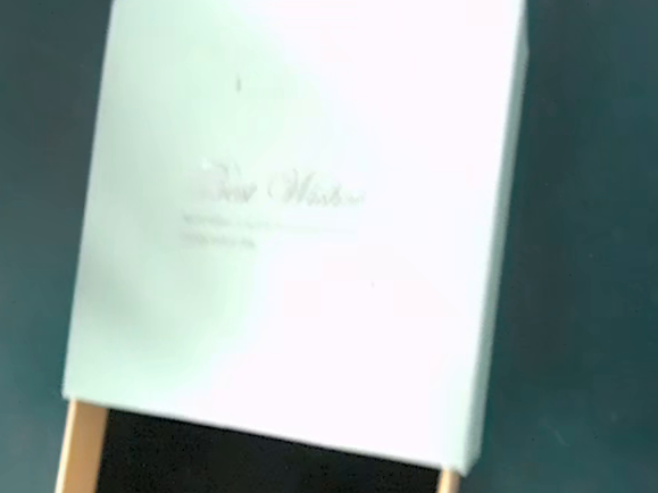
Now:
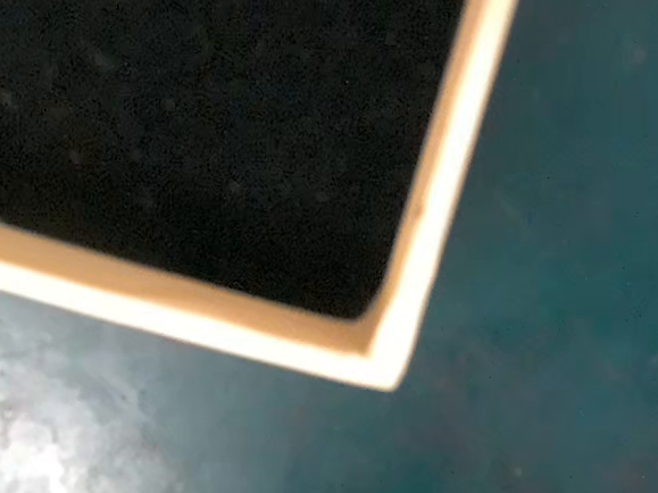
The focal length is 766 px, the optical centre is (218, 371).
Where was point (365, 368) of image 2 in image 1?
out of view
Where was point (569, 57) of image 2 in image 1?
out of view
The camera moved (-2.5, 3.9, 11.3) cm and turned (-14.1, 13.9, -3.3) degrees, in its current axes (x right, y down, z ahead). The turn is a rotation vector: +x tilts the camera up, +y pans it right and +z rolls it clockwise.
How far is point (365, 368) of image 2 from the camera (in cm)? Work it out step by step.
Same point in image 1: out of view, so can't triangulate
Depth ≈ 6.8 cm
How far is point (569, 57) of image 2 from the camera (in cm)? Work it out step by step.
Same point in image 1: out of view, so can't triangulate
Depth ≈ 8.4 cm
